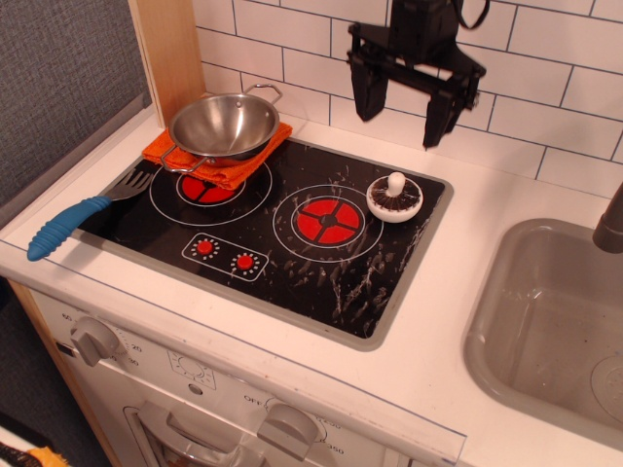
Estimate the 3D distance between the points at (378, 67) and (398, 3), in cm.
5.7
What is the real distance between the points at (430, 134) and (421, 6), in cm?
9.0
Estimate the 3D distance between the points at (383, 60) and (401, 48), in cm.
3.1
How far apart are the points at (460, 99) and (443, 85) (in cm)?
1.6
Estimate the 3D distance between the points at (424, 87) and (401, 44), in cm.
3.5
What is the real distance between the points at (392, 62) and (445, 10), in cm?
5.4
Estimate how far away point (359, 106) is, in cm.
44.1
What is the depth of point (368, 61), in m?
0.42
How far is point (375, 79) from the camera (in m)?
0.43
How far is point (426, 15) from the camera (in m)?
0.36
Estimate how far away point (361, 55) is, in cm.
41.5
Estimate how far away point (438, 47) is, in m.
0.39
